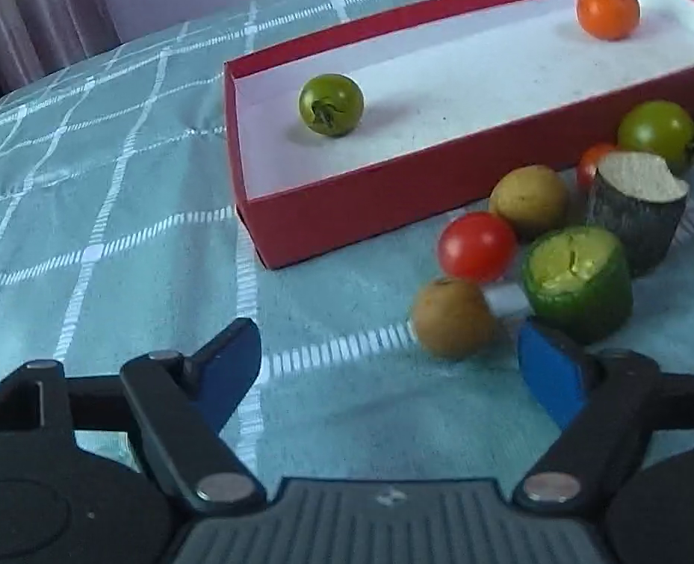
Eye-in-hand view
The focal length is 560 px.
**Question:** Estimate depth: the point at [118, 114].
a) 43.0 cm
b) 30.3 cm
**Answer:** a

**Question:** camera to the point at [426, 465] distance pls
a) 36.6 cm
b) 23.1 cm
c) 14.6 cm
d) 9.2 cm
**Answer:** c

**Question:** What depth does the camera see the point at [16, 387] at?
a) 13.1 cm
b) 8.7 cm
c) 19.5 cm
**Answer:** b

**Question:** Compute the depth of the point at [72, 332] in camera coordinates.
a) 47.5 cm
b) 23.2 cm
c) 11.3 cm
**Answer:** b

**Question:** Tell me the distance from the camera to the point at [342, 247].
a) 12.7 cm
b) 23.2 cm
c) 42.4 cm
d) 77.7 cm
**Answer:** b

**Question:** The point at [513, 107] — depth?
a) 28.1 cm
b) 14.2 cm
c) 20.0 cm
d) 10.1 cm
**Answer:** a

